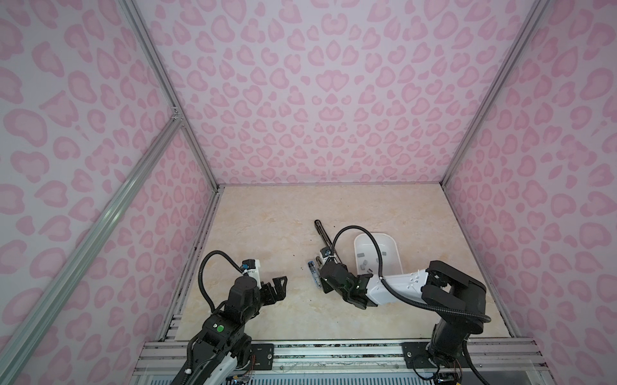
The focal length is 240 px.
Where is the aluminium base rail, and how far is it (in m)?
(496, 359), 0.744 m
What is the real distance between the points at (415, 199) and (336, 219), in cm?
41.6
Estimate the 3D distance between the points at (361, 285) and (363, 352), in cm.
27.7
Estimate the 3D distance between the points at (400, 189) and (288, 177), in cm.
57.1
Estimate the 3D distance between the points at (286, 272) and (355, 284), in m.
0.347
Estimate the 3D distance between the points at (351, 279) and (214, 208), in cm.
78.8
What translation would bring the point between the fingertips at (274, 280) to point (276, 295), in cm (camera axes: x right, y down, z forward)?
2.2, 1.4, -9.0
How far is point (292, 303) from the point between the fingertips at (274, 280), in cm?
12.0
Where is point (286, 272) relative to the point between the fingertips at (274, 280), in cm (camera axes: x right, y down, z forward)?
2.6, 0.7, 12.1
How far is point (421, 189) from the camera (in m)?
1.205
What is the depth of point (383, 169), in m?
1.213
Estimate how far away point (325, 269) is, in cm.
70.0
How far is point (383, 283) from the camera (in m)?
0.578
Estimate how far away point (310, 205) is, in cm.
115.0
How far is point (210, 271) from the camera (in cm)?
94.5
